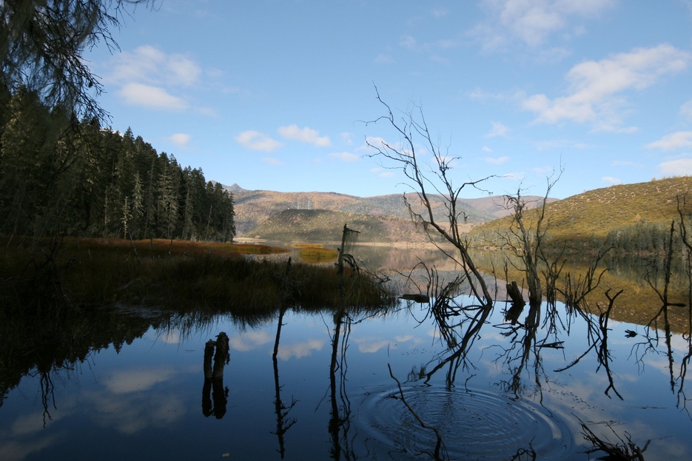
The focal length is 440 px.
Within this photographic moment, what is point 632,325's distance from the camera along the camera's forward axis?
36.7ft

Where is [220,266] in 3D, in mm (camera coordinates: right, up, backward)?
(-3926, -1136, -13764)

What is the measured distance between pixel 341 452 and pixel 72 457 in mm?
2334

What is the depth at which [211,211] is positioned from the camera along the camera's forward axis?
2268 inches

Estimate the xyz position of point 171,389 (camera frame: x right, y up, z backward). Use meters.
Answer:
(-2.20, -2.00, -5.52)

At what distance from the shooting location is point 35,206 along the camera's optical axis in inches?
225

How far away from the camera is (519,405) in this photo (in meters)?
5.33

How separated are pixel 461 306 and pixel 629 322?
13.7 ft

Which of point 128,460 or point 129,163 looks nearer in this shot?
point 128,460

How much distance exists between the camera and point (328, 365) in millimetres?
6960

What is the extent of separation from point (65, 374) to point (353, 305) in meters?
7.74

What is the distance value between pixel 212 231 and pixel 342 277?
5448cm

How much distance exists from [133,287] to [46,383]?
634 centimetres

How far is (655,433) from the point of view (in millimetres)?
4774

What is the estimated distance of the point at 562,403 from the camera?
18.2ft

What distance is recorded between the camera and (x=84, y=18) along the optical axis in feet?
16.2

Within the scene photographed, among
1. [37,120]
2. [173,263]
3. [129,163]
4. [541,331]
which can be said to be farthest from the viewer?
[129,163]

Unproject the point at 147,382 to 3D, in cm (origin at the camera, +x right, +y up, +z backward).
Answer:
(-259, -199, -573)

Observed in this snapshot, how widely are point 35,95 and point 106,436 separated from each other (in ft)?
12.2

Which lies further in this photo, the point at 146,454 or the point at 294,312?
the point at 294,312

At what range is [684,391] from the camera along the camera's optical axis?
20.7ft

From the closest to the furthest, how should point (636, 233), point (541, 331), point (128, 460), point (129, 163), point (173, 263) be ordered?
point (128, 460)
point (541, 331)
point (173, 263)
point (129, 163)
point (636, 233)

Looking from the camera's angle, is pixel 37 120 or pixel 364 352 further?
pixel 364 352
